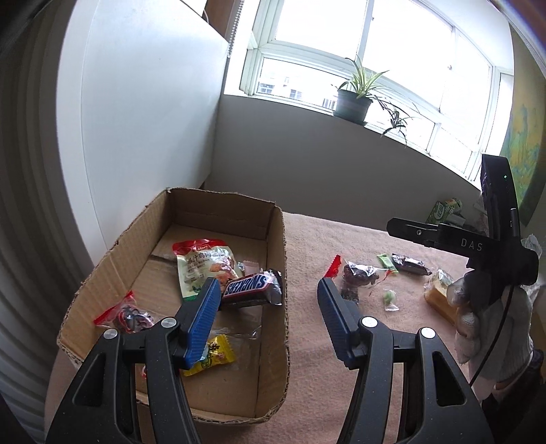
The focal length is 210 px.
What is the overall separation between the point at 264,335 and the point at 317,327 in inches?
2.64

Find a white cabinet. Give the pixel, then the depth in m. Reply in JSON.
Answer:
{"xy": [137, 120], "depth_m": 0.240}

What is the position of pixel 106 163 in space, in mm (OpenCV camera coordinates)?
(-208, -81, 200)

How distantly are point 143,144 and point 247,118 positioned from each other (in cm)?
49.9

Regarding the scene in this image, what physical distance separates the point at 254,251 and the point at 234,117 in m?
0.60

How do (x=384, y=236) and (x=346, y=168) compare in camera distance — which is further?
(x=346, y=168)

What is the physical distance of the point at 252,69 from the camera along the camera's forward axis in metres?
1.12

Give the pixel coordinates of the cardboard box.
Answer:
[273, 246]

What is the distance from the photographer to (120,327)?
12.6cm

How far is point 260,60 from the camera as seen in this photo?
1104 millimetres

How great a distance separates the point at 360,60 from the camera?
1.05 metres

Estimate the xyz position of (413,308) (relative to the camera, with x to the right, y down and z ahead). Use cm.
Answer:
(22.4, 12.7, 25.3)

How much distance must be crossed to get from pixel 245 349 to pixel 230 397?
5.1 centimetres

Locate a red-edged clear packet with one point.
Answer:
(128,316)

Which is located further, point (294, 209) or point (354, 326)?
point (294, 209)

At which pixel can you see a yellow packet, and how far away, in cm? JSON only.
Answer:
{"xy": [213, 355], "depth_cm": 15.1}

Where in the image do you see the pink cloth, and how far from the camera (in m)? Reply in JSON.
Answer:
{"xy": [341, 239], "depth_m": 0.365}

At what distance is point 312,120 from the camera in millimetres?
689

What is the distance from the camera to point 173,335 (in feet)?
0.23

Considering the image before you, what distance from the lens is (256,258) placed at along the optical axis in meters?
0.28

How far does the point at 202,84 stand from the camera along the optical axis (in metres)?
0.45

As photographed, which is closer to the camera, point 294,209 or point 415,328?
point 415,328
